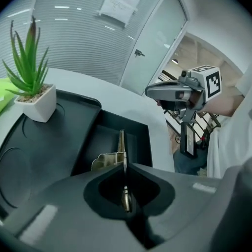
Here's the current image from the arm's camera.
(1) From the camera, how far is point column 130, row 92 in cm? Answer in a sentence.
Solution: Point column 130, row 92 has a depth from the camera of 38 centimetres.
(2) What is the depth value of point column 186, row 92 in cm? Answer in a sentence.
Solution: Point column 186, row 92 appears at a camera distance of 14 centimetres.
(3) What is the distance between the camera and point column 75, row 100 in cm? Answer in a sentence.
Solution: The estimated depth of point column 75, row 100 from the camera is 13 centimetres.
(4) How far off is point column 75, row 100 from point column 130, row 92 in cm? Answer in a sentence.
Solution: A straight line from point column 130, row 92 to point column 75, row 100 would be 31 centimetres long.
(5) Identify the one closer to the camera: point column 98, row 60 or point column 127, row 63. Answer in a sentence.
Solution: Of point column 98, row 60 and point column 127, row 63, the lower depth value goes to point column 98, row 60.
(6) Is point column 151, row 73 nearer the camera than point column 141, row 101, or is it the reverse? Answer in a sentence.
Solution: Weighing point column 151, row 73 against point column 141, row 101 for camera distance, the nearer is point column 141, row 101.
(7) How far is point column 141, row 101 to point column 98, row 60 in cm? Answer in a sentence.
Solution: The direct distance between point column 141, row 101 and point column 98, row 60 works out to 71 centimetres.
